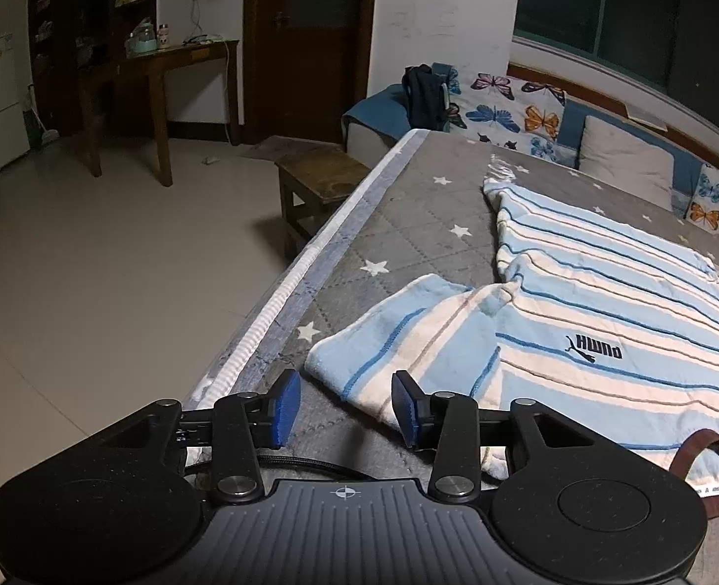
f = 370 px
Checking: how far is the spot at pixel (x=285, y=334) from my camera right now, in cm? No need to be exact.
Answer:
23 centimetres
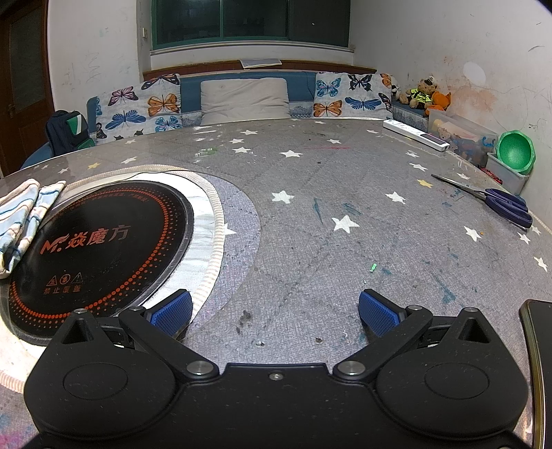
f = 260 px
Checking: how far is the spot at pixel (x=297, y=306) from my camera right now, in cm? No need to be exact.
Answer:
15 centimetres
